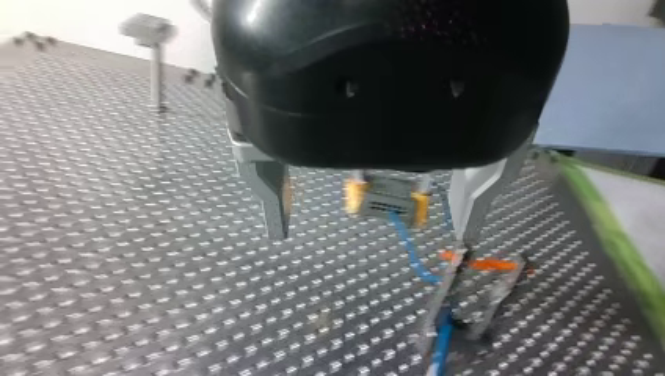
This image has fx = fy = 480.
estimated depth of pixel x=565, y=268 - 49 cm.
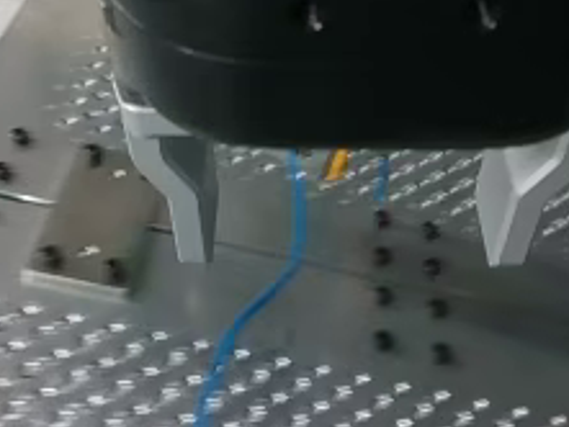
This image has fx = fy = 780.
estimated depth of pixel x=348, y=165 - 49 cm.
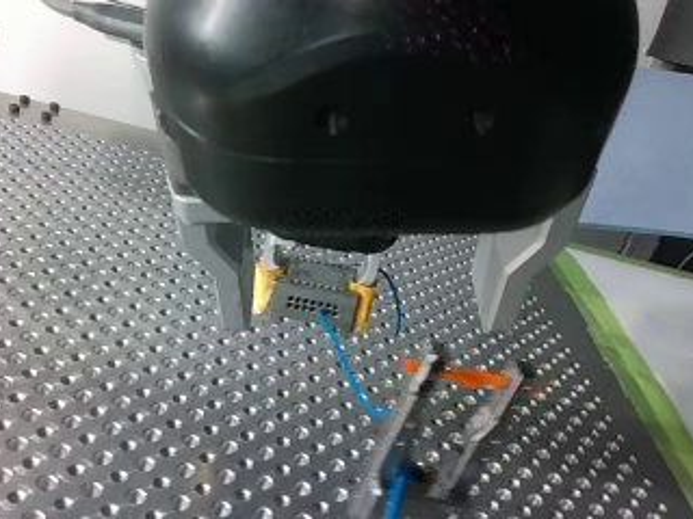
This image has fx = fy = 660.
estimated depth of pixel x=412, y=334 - 50 cm.
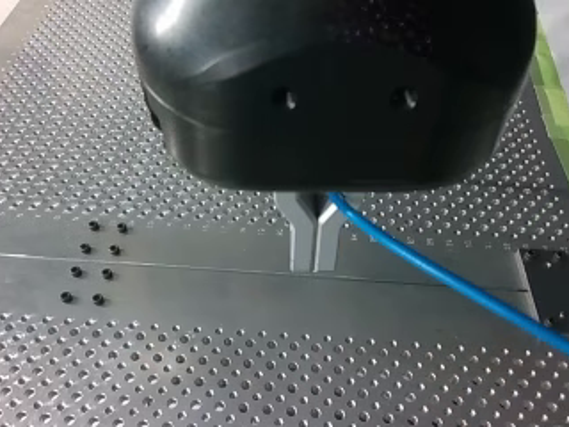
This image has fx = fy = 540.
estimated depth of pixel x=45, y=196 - 60 cm.
